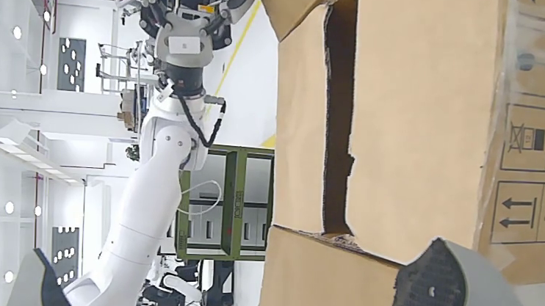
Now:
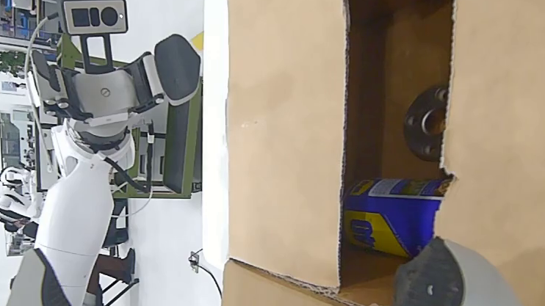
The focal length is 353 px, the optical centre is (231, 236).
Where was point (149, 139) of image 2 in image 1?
[252, 209]
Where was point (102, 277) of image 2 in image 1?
out of view
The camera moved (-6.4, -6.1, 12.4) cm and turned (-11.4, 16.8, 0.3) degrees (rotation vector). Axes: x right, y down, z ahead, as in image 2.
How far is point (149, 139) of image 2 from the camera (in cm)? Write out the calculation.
Match in image 1: (252, 209)
Lens distortion: small
Without the rotation = (252, 209) rotated by (11.4, -16.8, -0.3) degrees = (145, 134)
Shift in y = 134 − 139 = -5 px, too small to triangulate
Depth ≈ 198.5 cm
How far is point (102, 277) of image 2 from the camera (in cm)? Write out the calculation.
Match in image 1: out of view, so can't triangulate
Depth ≈ 353.9 cm
